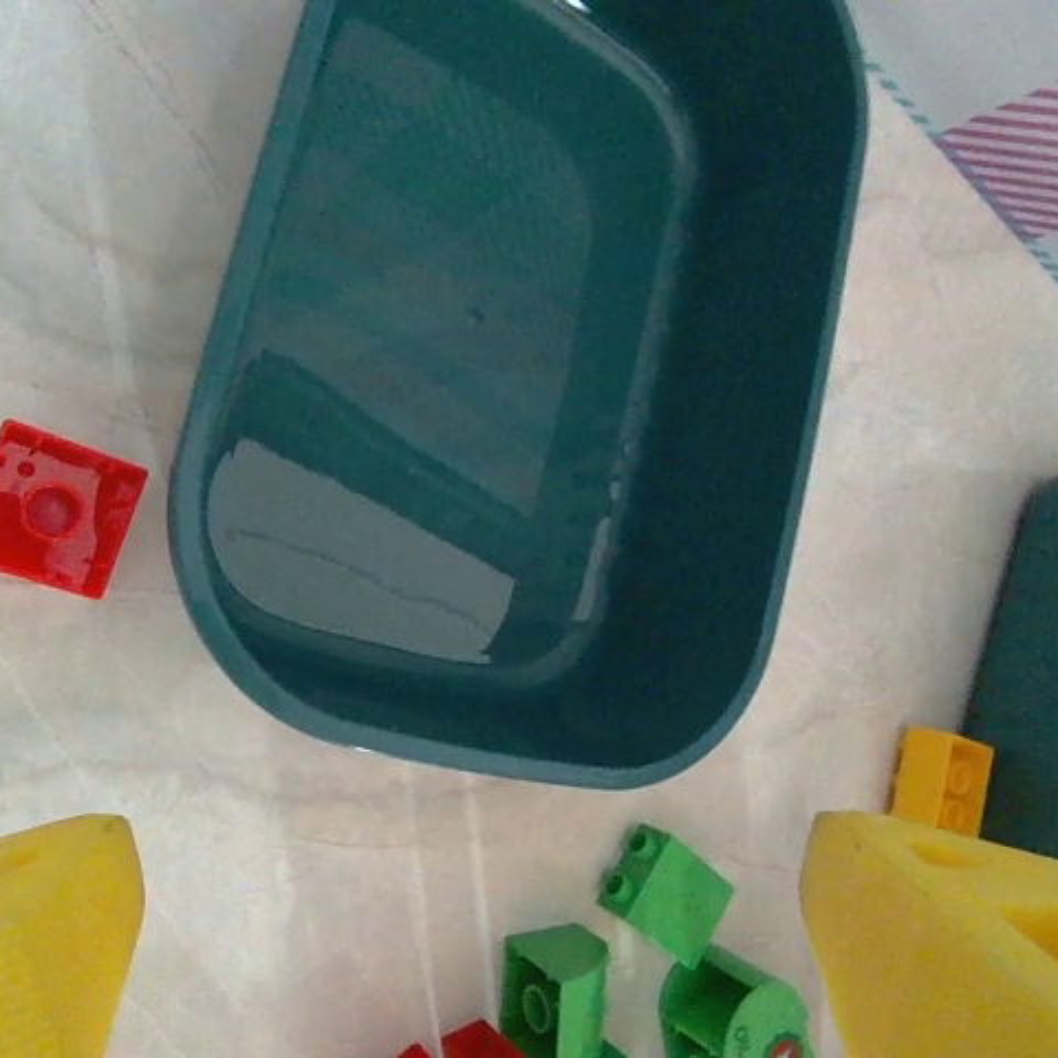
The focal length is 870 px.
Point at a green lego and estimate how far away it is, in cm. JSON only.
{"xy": [664, 891], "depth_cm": 28.4}
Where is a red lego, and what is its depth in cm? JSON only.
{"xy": [51, 505], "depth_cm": 19.0}
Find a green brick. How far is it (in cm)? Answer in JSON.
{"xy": [724, 1008], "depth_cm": 28.6}
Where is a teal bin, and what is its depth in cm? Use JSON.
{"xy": [492, 452], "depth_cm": 26.8}
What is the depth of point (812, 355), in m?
0.251
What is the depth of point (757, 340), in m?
0.272
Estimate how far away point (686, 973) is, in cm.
30.3
